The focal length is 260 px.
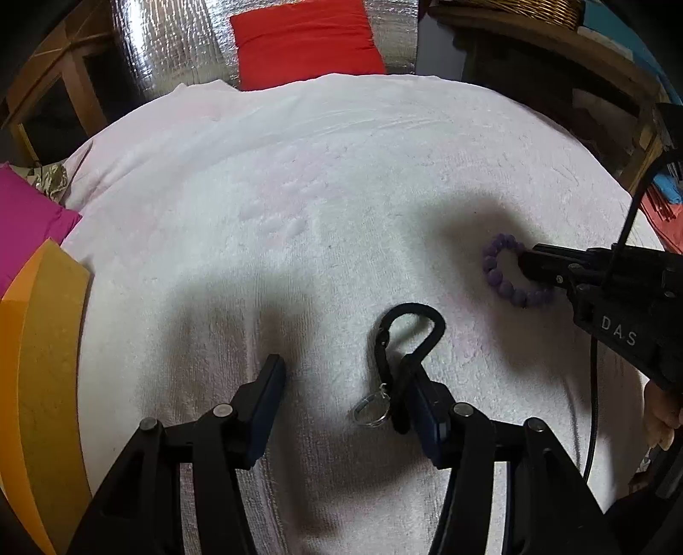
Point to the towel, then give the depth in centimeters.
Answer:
(299, 192), 19.0 centimeters

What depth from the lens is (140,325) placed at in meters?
0.14

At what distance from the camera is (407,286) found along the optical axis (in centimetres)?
14.2

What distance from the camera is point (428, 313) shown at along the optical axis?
13.2cm

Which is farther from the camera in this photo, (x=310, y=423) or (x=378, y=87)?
(x=378, y=87)

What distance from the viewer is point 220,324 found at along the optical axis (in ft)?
0.46

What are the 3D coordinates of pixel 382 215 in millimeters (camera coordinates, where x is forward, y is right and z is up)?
(171, 28, 52)

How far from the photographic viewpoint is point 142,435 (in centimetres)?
5.8

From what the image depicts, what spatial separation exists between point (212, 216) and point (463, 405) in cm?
21.2

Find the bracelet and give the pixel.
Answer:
(497, 267)

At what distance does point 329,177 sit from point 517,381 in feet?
0.63

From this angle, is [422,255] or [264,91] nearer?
[422,255]

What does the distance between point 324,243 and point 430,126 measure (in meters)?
0.22

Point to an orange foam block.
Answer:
[39,363]

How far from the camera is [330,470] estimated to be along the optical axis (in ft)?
0.32

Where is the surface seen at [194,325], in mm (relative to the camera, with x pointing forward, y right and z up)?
(141, -89, -20)

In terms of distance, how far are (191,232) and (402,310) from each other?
171 millimetres

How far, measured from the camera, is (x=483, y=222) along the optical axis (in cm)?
16.4

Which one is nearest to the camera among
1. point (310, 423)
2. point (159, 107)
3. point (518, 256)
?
point (310, 423)

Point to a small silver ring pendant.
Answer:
(371, 410)

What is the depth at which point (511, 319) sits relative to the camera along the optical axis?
12.6 centimetres

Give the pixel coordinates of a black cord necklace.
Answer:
[409,337]

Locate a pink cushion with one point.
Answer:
[25, 222]
